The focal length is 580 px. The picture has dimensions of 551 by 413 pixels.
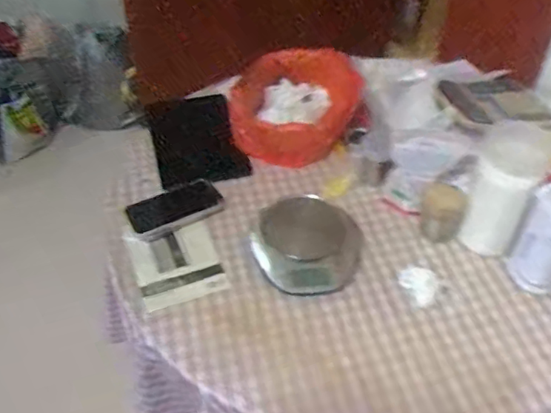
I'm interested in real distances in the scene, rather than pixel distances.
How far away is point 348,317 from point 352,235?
0.142 metres

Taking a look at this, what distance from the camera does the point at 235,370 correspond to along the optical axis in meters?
0.779

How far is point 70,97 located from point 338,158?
4.938 feet

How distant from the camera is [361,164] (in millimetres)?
981

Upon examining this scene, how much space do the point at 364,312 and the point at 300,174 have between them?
0.295 m

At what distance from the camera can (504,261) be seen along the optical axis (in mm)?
894

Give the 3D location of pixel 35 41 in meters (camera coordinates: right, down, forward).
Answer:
(-0.813, -0.557, 1.967)

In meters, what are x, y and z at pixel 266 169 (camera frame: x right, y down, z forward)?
(-0.016, -0.065, 1.034)

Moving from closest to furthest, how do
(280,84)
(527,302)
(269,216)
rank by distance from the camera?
(527,302), (269,216), (280,84)

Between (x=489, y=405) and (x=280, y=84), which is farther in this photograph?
(x=280, y=84)

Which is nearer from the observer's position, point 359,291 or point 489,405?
point 489,405

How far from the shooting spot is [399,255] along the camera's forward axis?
89.7cm

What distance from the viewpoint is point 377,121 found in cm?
104.4

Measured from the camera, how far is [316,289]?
33.72 inches

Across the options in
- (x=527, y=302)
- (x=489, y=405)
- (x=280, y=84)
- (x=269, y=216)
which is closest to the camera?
(x=489, y=405)

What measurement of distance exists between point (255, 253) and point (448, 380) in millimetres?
327

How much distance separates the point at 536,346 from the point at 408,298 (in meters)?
0.181

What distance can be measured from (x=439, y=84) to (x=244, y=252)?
1.533 ft

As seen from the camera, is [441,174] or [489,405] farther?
[441,174]

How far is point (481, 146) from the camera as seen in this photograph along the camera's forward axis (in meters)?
0.854

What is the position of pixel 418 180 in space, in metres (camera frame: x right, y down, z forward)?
(0.225, -0.040, 0.920)

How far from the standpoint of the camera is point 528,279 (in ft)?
2.803

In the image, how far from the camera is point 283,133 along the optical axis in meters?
0.990
